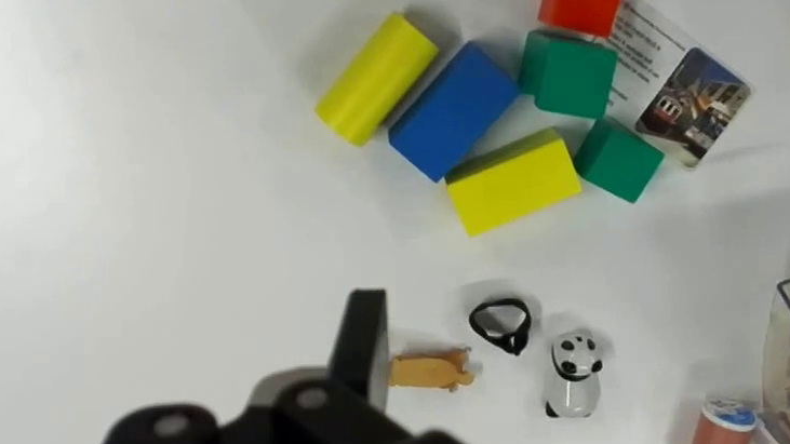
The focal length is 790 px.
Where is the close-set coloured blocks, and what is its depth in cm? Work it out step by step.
Location: (474, 93)
Edges: (410, 161), (497, 64)
Size in pixels = sqrt((497 - 410)^2 + (161 - 64)^2) = 130 px
Real size: about 6.0 cm
Depth = focal length * real size / size in pixels = 790 * 6.0 / 130 = 36.5 cm
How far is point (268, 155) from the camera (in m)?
0.392
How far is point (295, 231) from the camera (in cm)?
40.5
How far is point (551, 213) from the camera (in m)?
0.414
